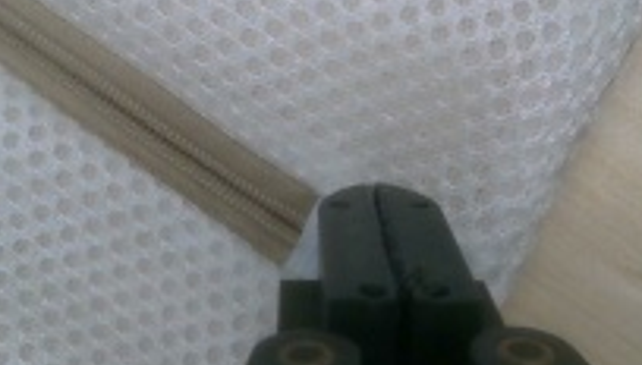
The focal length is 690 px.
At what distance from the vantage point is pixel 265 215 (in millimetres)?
99

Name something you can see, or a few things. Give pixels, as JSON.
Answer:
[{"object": "mesh", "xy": [432, 11]}]

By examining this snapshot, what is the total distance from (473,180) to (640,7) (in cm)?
3.6

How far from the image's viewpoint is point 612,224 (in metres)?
0.108

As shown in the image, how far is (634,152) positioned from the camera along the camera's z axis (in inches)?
4.25

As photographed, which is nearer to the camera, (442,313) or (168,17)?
(442,313)

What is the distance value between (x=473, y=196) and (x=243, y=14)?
1.65 inches

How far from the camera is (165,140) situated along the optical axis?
10.1 cm

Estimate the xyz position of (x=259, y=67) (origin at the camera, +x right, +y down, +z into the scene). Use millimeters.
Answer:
(-9, -17, 99)

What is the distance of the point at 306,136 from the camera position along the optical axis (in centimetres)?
9.9

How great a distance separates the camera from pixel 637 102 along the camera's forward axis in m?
0.108

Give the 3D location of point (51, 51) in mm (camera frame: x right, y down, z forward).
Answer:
(-41, -20, 103)

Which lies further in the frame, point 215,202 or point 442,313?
point 215,202

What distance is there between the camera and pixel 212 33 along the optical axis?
10.0cm

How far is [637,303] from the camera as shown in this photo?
0.353ft

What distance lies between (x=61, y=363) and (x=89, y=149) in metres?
0.032
